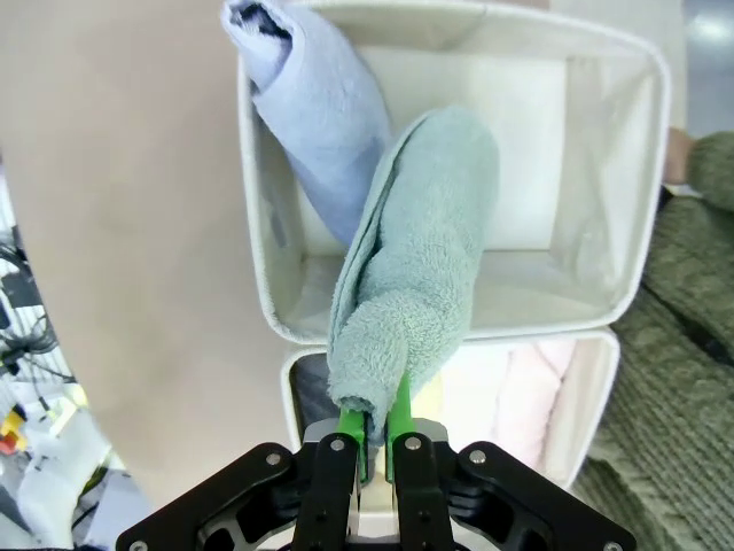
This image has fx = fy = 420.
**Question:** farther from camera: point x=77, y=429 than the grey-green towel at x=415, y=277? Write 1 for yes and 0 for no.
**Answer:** 1

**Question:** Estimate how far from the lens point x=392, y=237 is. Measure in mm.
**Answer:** about 178 millimeters

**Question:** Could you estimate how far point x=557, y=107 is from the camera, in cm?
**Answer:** about 34.0 centimeters

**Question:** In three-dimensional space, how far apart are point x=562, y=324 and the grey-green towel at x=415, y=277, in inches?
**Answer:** about 7.3 inches

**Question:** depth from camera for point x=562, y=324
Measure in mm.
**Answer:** about 292 millimeters

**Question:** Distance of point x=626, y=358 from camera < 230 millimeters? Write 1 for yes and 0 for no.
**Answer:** 0

